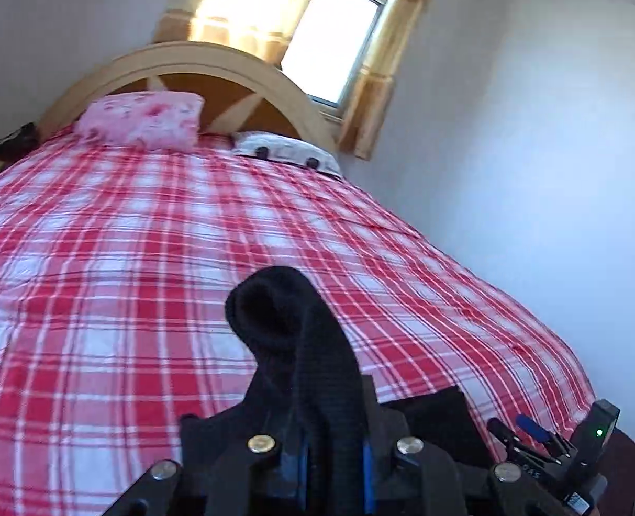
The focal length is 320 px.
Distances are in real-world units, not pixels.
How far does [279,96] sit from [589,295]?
6.712ft

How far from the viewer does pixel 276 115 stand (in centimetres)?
179.0

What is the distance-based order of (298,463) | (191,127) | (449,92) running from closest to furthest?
(298,463), (191,127), (449,92)

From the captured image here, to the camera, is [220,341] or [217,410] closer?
[217,410]

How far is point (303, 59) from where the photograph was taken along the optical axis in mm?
1771

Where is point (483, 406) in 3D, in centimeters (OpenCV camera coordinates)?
(24.3, 21.2, 38.6)

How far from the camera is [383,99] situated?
6.182 ft

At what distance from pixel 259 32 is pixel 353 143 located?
0.973 metres

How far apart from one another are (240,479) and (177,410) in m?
0.273

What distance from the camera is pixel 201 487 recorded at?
2.34 inches

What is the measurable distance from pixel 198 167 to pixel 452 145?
5.954ft

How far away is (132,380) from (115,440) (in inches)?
3.07

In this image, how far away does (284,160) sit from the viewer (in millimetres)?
1558

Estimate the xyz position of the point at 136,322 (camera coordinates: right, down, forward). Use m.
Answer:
(-0.236, 0.076, 0.363)

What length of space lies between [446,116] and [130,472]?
260.5 cm

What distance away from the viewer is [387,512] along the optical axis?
56mm

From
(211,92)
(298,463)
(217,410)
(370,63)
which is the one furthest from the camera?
(370,63)

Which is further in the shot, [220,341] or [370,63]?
[370,63]

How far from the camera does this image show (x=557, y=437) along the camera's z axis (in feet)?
0.914

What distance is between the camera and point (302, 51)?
1.729m

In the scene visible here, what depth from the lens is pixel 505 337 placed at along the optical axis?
0.609 meters

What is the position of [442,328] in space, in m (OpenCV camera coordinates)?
(0.238, 0.130, 0.567)

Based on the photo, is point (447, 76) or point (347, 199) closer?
point (347, 199)
